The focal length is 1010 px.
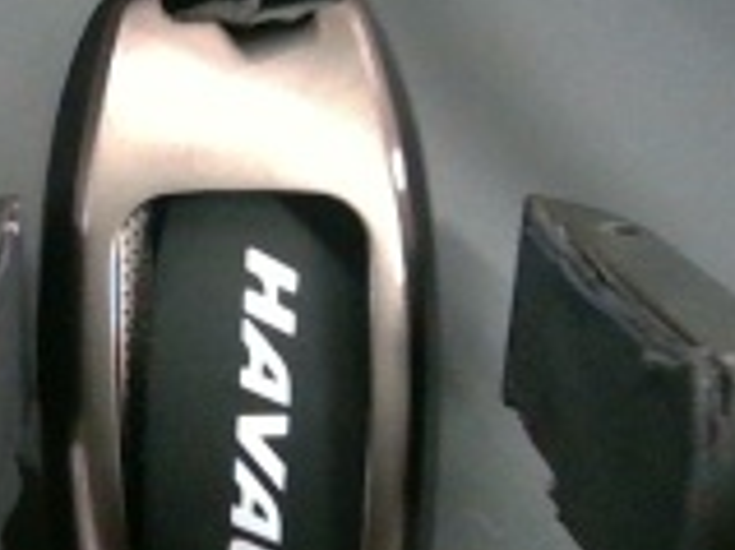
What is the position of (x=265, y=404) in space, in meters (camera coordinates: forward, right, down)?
(0.087, -0.009, 0.011)

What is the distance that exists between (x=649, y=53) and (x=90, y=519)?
3.43 inches

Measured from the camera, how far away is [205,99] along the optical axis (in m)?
0.09

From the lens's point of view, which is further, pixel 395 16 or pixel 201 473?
pixel 395 16

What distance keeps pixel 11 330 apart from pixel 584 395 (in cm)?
4.7

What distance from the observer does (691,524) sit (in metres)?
0.07

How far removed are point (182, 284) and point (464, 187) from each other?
0.05m

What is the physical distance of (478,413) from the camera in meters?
0.12

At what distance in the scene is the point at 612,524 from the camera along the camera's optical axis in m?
0.08

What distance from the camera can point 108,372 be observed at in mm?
85

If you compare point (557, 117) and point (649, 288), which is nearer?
point (649, 288)

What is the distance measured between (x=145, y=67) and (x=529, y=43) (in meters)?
0.06

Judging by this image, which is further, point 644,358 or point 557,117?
point 557,117

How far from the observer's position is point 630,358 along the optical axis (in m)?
0.08

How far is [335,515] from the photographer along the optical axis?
0.289 feet

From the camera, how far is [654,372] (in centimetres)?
7.7

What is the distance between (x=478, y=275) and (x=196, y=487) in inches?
1.98

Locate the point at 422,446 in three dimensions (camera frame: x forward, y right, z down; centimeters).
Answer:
(9.1, 0.4, 1.5)

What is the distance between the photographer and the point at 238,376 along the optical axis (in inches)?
3.41

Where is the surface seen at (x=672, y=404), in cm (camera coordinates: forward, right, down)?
(7.5, 2.0, 0.9)
